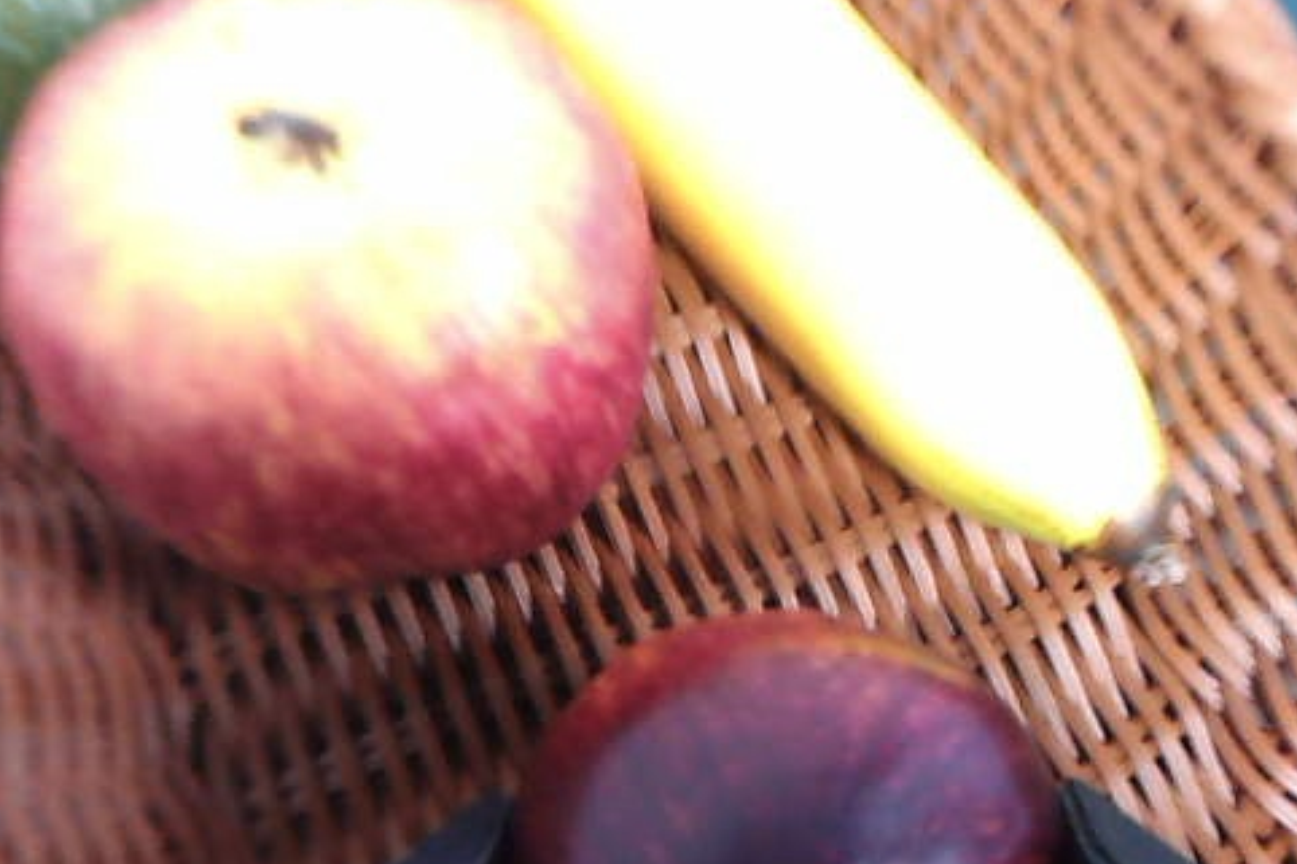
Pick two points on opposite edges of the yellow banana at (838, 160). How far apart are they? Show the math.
True span ~ 3.9 cm
Opposite edges: (711, 274), (922, 86)
Span in pixels = sqrt((922 - 711)**2 + (274 - 86)**2) = 283 px
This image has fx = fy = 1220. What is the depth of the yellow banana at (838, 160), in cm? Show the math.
Depth = focal length * true span / span in pixels = 1220 * 3.9 / 283 = 16.8 cm
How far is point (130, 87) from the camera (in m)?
0.126
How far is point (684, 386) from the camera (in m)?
0.188
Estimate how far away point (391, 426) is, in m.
0.125
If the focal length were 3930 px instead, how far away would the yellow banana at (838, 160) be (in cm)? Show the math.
Depth = focal length * true span / span in pixels = 3930 * 3.9 / 283 = 54.2 cm
